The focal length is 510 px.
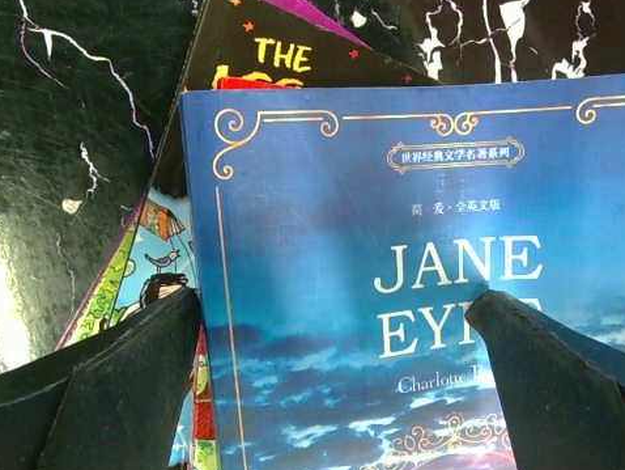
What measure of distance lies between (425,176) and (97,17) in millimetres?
135

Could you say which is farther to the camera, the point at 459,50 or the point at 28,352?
the point at 459,50

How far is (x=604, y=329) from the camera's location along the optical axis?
0.15 m

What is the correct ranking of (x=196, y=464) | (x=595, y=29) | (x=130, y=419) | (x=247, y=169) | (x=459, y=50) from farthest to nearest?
(x=595, y=29), (x=459, y=50), (x=196, y=464), (x=247, y=169), (x=130, y=419)

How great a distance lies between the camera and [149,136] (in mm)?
198

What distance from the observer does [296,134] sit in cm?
12.9

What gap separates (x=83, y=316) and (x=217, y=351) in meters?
0.07

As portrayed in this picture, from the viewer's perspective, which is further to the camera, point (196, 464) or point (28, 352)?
point (28, 352)

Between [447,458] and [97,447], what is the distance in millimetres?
104

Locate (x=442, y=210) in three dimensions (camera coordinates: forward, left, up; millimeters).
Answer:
(138, -36, 7)

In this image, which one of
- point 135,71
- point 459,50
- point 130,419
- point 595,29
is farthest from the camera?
point 595,29

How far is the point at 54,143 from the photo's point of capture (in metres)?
0.19

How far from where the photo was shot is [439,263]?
0.462ft

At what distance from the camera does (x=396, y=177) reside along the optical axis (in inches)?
5.32

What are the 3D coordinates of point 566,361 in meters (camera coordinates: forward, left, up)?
(0.093, -0.048, -0.024)

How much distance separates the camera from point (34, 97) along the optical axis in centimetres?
18.6

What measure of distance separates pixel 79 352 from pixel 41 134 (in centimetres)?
11.7

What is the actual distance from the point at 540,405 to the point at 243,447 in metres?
0.08

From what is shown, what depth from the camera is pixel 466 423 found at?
149mm

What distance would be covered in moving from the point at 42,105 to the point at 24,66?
1.4cm

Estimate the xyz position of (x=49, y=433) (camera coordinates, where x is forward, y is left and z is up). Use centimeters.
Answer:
(7.6, 3.8, -2.9)

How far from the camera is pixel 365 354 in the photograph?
14.1 cm

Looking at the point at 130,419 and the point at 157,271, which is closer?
the point at 130,419
